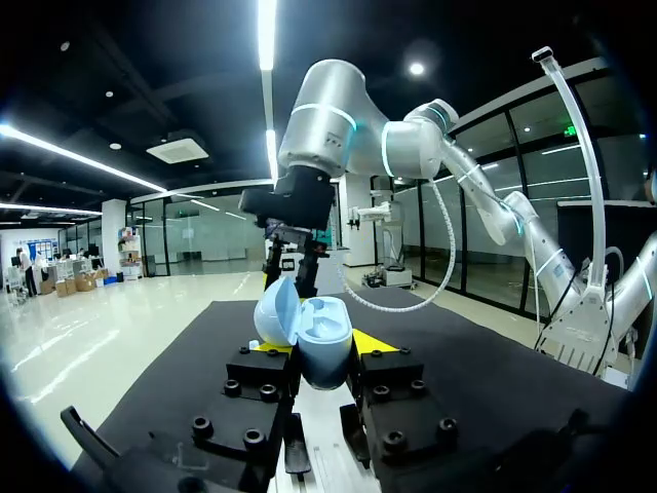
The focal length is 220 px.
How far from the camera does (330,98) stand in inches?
9.22

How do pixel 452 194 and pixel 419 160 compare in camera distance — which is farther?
pixel 452 194

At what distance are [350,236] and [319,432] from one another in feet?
15.524

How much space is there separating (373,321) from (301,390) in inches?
10.92

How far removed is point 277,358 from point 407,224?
4.151 metres

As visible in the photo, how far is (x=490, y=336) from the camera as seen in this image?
1.065 feet

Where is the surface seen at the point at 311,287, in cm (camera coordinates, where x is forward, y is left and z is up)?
(24.7, 2.3, -4.3)

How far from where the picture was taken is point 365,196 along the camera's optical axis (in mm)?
4926

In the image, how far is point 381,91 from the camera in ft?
7.444

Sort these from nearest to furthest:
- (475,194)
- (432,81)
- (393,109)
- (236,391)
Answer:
(236,391) → (475,194) → (432,81) → (393,109)

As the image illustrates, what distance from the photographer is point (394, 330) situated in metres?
0.428

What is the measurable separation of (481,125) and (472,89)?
541 mm

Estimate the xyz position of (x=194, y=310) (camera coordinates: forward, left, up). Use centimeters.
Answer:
(228.3, 174.5, -77.1)

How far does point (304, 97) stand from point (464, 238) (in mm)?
2956

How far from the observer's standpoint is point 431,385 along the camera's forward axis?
0.233 metres

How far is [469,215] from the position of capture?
2451 mm

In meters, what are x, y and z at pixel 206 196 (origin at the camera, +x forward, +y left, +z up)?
(4.732, 3.167, 1.359)

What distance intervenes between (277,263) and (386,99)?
10.164ft

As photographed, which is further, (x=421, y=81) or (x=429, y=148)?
(x=421, y=81)

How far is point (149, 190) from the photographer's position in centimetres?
410.7

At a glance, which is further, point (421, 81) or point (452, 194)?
point (452, 194)

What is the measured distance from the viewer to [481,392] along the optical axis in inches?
7.30

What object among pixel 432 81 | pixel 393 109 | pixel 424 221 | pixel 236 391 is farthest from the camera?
pixel 424 221
